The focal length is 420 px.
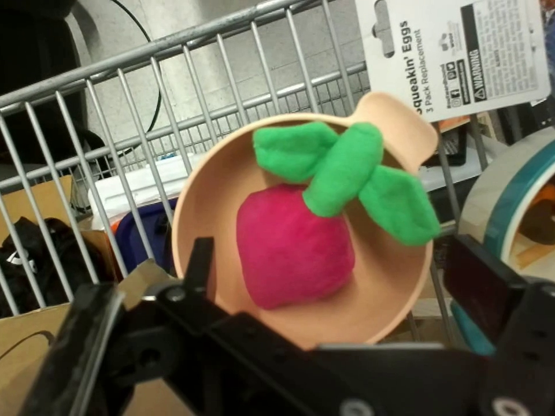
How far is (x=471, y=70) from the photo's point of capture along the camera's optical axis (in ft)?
0.664

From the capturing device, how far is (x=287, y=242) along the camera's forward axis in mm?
191

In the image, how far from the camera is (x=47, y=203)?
2.171 ft

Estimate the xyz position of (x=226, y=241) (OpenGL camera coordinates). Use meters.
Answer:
(-0.027, -0.018, -0.225)

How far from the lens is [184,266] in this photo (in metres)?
0.201

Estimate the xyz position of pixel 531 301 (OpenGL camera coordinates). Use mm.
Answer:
(65, -24, -112)

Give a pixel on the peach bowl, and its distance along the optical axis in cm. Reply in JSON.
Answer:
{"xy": [378, 300], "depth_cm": 21.5}

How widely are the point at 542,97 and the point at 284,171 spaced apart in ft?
0.389

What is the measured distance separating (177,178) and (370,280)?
0.495 m

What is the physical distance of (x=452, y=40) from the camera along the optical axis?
0.203 m

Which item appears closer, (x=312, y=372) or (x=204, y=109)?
(x=312, y=372)

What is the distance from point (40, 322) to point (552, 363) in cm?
24.2

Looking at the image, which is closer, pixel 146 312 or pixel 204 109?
pixel 146 312

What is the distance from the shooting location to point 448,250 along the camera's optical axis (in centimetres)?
16.3

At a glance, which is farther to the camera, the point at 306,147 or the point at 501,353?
the point at 306,147

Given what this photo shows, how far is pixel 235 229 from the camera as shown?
223mm

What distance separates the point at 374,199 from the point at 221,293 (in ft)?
0.324

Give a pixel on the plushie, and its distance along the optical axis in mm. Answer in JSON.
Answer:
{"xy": [292, 248], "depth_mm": 191}

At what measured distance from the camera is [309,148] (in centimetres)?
18.2
